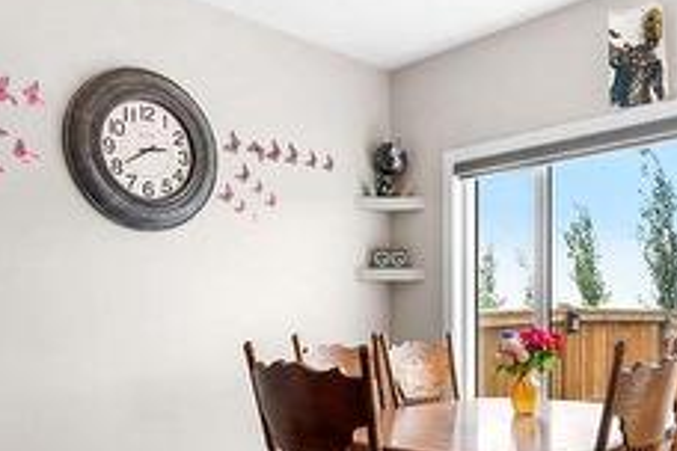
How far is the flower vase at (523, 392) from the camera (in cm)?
246.1
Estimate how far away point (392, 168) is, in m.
4.04
